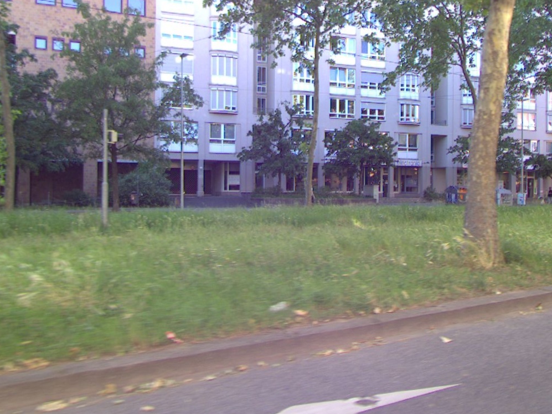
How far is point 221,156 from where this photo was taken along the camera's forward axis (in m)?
45.1

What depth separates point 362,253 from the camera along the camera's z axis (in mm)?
9411

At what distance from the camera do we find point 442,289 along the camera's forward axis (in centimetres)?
665

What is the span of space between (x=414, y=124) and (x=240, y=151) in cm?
1936

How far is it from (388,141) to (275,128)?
14989 mm

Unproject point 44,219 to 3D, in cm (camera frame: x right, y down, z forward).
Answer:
(-616, 31, 1441)

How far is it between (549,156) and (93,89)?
44.2 m

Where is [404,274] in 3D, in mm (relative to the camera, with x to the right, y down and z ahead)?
(1673, 842, 7192)

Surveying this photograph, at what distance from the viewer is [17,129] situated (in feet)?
86.2

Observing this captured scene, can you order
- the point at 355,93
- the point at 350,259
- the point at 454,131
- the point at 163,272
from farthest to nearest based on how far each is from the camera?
the point at 454,131
the point at 355,93
the point at 350,259
the point at 163,272

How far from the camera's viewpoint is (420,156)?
52.4 meters

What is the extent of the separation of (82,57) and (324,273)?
74.9 feet

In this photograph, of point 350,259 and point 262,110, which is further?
point 262,110

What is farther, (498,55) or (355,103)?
(355,103)

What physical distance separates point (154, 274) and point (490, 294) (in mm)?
4065

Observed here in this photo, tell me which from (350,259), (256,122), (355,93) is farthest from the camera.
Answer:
(355,93)

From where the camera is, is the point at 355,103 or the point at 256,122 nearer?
the point at 256,122

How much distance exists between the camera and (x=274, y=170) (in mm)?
40310

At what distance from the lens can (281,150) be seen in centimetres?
4188

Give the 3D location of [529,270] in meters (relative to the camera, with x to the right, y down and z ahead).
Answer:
(3.75, 0.90, 8.17)

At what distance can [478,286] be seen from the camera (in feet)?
22.7

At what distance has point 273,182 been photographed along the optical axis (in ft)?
137

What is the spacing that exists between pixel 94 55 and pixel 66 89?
7.27ft
